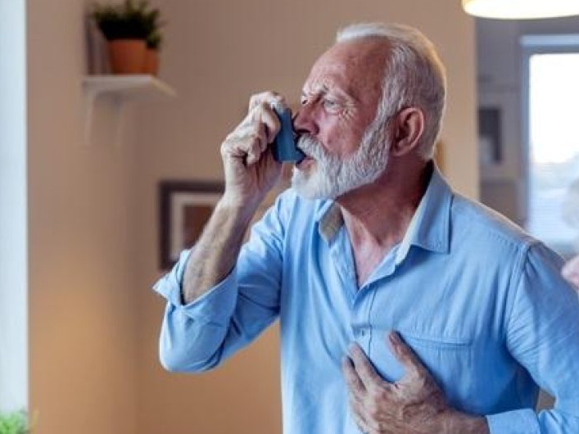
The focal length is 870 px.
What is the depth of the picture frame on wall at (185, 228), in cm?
296.9
